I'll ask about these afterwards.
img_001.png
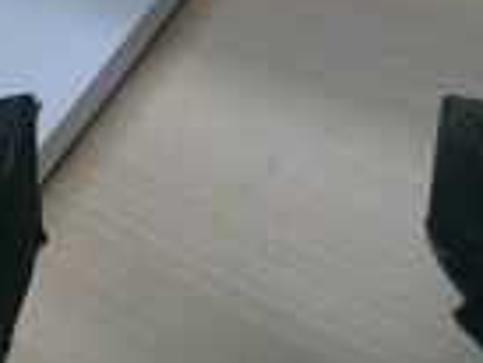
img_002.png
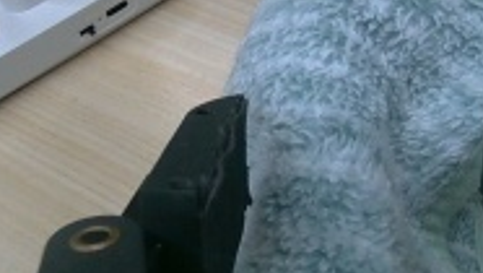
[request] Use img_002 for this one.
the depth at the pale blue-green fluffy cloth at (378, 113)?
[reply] Its depth is about 9.8 cm.
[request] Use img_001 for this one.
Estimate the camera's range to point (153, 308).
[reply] About 14.4 cm from the camera.
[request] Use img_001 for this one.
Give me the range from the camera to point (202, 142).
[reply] 16.3 cm.
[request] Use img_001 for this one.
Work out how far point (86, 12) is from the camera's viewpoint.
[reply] It's roughly 17.7 cm from the lens.
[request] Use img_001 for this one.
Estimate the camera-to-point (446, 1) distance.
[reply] Somewhere near 17.4 cm.
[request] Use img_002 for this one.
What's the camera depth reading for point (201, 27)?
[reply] It's roughly 20.6 cm from the lens.
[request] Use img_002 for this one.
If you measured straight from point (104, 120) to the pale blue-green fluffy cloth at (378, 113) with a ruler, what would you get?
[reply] approx 11.2 cm
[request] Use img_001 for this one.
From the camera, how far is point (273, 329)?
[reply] 13.9 cm, roughly.
